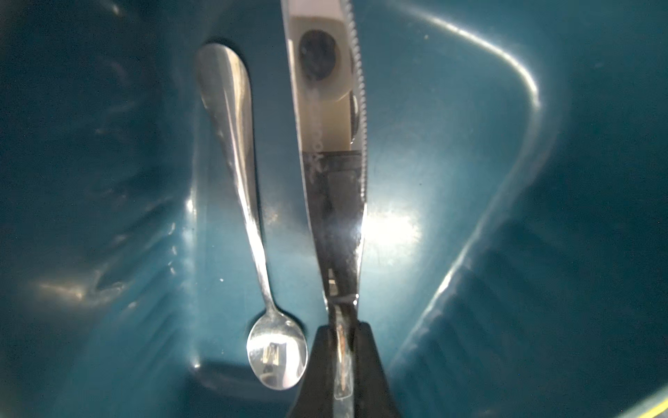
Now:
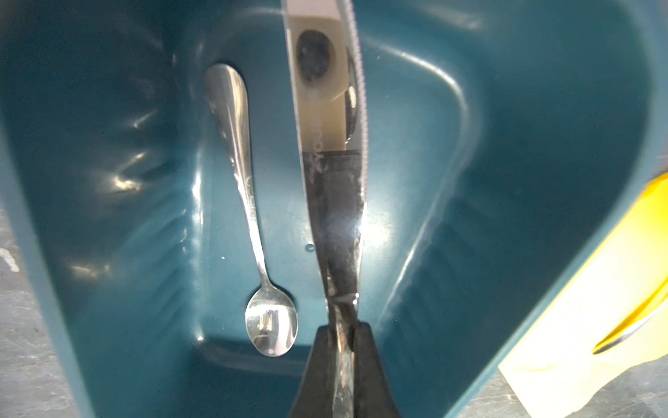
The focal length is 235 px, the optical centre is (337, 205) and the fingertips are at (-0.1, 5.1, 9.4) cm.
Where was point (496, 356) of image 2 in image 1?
out of view
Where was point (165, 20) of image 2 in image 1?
out of view
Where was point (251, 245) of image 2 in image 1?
[254, 266]
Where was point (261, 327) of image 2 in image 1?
[265, 361]
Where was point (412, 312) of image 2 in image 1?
[442, 346]
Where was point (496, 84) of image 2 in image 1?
[591, 74]
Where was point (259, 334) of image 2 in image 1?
[264, 371]
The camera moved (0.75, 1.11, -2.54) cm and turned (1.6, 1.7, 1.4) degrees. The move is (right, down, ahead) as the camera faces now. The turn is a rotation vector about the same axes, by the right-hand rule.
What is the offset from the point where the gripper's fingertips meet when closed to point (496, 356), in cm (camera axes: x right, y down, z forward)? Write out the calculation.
In image 1: out of view, so can't triangulate
Depth ~ 9.6 cm
Right of the camera ~ 6.5 cm
Down from the camera ~ 5.8 cm
Offset = (right, down, depth) - fingertips = (6.5, 5.8, 9.6) - (-0.1, 5.1, 9.4) = (6.6, 0.7, 0.2) cm
Between the fingers? no
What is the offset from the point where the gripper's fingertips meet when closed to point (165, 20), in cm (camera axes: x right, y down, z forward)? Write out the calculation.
In image 1: out of view, so can't triangulate
Depth ~ 8.8 cm
Right of the camera ~ -6.5 cm
Down from the camera ~ -6.5 cm
Offset = (right, down, depth) - fingertips = (-6.5, -6.5, 8.8) - (-0.1, 5.1, 9.4) = (-6.4, -11.6, -0.6) cm
Between the fingers? no
